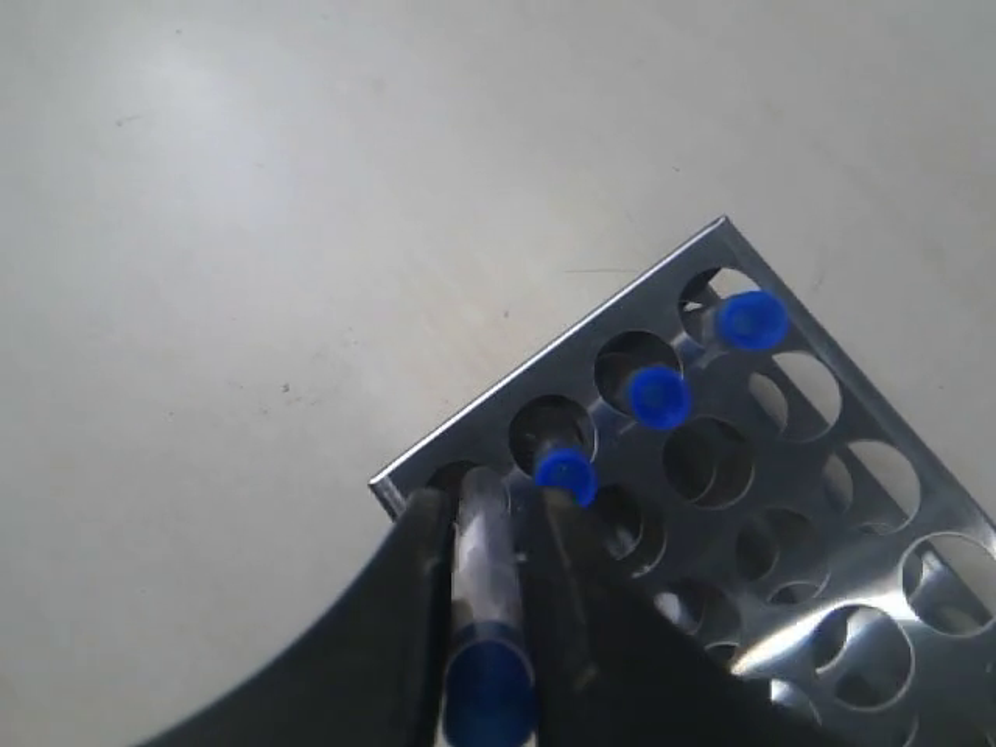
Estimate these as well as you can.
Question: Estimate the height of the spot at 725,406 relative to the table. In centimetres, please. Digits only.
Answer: 7.9

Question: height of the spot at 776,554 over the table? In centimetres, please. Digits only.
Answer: 7.5

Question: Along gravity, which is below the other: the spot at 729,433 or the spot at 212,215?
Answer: spot at 212,215

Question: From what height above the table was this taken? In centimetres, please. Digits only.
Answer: 26.0

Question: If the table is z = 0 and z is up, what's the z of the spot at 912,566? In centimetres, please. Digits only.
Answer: 7.5

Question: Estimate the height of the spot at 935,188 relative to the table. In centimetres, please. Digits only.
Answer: 0.0

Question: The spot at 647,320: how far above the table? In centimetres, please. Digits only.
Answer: 8.1

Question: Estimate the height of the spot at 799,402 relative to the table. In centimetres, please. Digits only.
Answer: 7.6

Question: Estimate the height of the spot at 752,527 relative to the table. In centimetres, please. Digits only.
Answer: 7.5

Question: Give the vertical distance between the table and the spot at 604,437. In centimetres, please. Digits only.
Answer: 8.1

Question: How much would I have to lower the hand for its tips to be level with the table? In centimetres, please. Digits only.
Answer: 13.6

